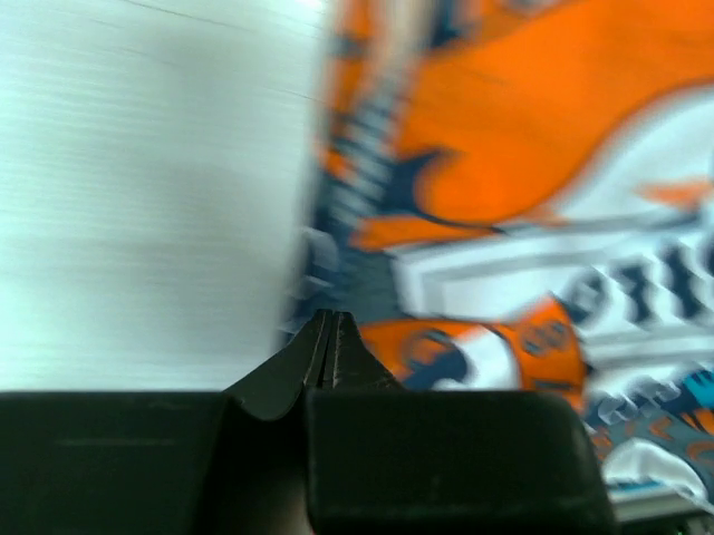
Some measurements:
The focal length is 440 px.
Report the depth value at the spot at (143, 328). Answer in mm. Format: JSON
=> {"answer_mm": 144}
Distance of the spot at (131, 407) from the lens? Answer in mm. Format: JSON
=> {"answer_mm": 35}
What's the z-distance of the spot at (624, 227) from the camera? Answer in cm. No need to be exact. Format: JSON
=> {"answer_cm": 14}
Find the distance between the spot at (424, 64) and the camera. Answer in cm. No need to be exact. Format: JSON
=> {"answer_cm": 11}
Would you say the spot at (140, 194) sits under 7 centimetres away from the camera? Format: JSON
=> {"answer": false}
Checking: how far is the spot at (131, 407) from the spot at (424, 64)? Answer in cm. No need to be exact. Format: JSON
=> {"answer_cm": 10}
